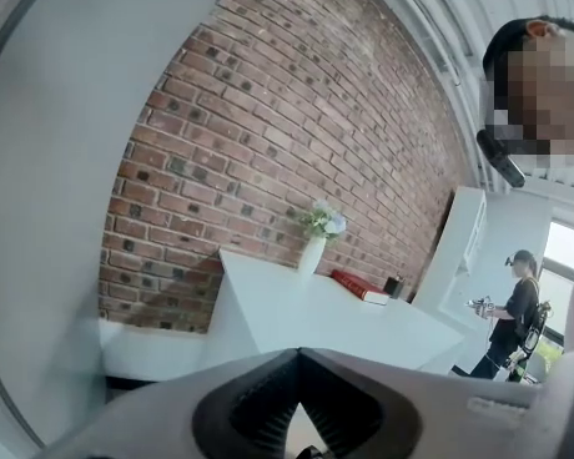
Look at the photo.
> Quick one: the white counter located at (325, 312) or the brick wall located at (262, 155), which is farther out from the camera? Reply in plain English.
As for the brick wall located at (262, 155) and the white counter located at (325, 312), the farther away is the brick wall.
> Depth to the spot at (171, 159), please. (Unit: mm) Reply in plain English.
In this image, the depth of the spot at (171, 159) is roughly 560 millimeters.
> How far apart are the white counter located at (325, 312) and the brick wall located at (262, 155) in real space, point to point? (Unit: mm) Reply in plain English.
The distance of the white counter located at (325, 312) from the brick wall located at (262, 155) is about 589 millimeters.
> Looking at this photo, what's the depth of the spot at (186, 116)? (Unit: mm) Reply in plain English.
The estimated depth of the spot at (186, 116) from the camera is 552 millimeters.
> I need to know which of the spot at (417, 197) and the spot at (301, 232) is farther from the camera. Reply in plain English.
As for the spot at (417, 197) and the spot at (301, 232), the farther away is the spot at (417, 197).
> Could you figure out which of the spot at (282, 369) and the spot at (406, 273) is farther away? Reply in plain English.
Depth comparison of the spot at (282, 369) and the spot at (406, 273): the farther is the spot at (406, 273).
> Compute the depth of the spot at (140, 150) in camera coordinates. (Unit: mm) Reply in plain English.
The estimated depth of the spot at (140, 150) from the camera is 509 millimeters.
> Let me check the distance from the spot at (406, 273) to the spot at (417, 197). (Unit: mm) Reply in plain English.
The straight-line distance between the spot at (406, 273) and the spot at (417, 197) is 648 millimeters.
